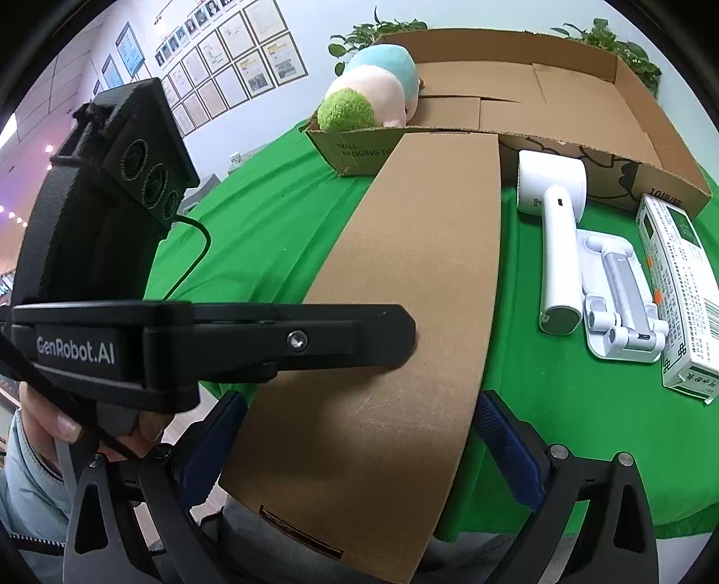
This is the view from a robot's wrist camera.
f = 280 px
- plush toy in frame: Yes
